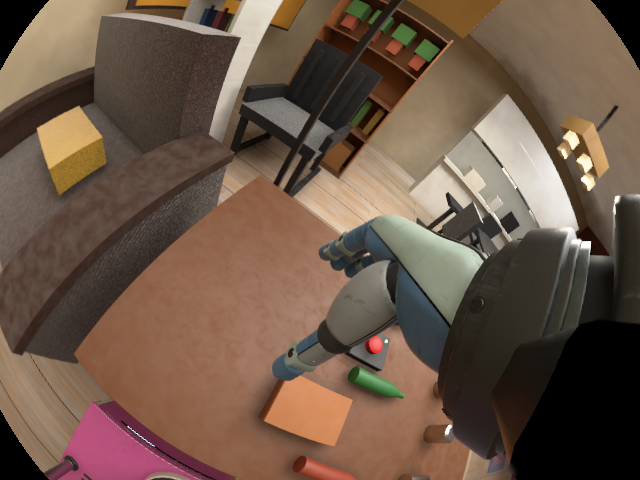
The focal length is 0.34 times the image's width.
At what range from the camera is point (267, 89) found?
1567mm

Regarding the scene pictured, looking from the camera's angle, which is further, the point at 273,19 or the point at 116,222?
the point at 273,19

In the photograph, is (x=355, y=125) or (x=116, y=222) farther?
(x=355, y=125)

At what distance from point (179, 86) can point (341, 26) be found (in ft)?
7.602

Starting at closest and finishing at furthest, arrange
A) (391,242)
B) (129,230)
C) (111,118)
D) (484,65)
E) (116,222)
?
(391,242) → (116,222) → (129,230) → (111,118) → (484,65)

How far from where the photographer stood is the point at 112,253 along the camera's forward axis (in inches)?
17.78

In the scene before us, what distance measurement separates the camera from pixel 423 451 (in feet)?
1.400

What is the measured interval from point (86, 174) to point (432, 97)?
186.78 inches

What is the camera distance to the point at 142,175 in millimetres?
526

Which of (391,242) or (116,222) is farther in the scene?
(116,222)

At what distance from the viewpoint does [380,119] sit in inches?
88.25

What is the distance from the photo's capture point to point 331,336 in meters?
0.086

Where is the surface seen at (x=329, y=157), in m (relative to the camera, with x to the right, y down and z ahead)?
(0.115, -0.997, 2.509)

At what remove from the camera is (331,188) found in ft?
7.907

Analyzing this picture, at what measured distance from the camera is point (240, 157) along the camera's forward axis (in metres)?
1.950

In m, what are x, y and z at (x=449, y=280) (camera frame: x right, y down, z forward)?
(0.036, 0.011, 0.053)

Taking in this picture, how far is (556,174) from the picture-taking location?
6.821 feet

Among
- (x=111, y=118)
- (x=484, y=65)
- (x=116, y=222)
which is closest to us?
(x=116, y=222)

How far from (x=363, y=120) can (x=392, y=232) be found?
2703 millimetres

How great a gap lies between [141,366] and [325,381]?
429 millimetres

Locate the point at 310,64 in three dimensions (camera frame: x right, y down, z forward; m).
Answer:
(-0.087, -1.604, 1.543)

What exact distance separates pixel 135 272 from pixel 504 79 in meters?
5.413

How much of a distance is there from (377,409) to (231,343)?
443 mm
